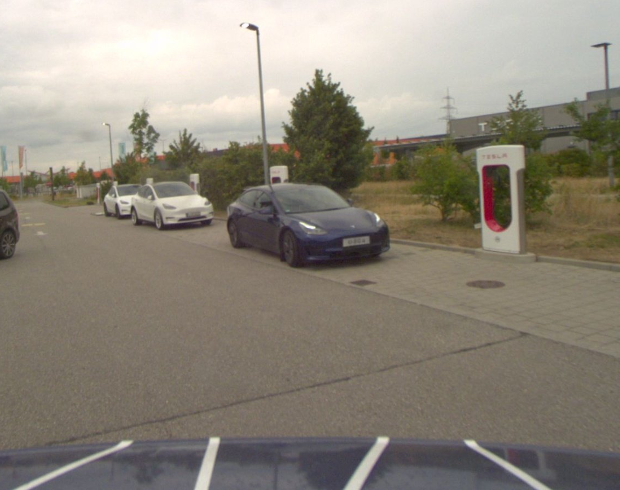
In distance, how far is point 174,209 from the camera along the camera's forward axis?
1603 centimetres

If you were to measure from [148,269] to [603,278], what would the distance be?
24.1 ft

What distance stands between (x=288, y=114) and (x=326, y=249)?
49.8ft

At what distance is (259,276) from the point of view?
875 cm

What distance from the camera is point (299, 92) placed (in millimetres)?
21374

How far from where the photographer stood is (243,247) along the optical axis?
1107cm

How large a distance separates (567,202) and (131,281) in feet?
31.4

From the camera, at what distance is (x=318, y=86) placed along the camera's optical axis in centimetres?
2091

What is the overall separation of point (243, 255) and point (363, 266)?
301 cm

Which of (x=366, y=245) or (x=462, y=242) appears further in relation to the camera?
(x=462, y=242)

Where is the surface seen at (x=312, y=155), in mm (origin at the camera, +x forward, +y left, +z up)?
(18320, 88, 3283)

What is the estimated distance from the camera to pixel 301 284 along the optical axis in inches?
318

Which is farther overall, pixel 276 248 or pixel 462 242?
pixel 462 242

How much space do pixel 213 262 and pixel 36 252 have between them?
5.52 meters

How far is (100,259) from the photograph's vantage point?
10792mm

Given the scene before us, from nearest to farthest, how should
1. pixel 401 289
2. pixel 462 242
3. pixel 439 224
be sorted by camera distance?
pixel 401 289 < pixel 462 242 < pixel 439 224

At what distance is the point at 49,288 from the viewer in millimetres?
7894

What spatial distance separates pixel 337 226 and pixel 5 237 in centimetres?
755

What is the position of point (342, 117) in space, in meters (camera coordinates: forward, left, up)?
(20.93, -1.18, 5.32)

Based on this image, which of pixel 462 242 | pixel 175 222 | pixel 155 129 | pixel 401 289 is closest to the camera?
pixel 401 289

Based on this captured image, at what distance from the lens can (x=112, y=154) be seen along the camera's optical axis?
33.5m

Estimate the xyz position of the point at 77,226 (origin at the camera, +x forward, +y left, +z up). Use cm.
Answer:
(1941, 980, 68)

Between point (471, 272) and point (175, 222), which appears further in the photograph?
point (175, 222)
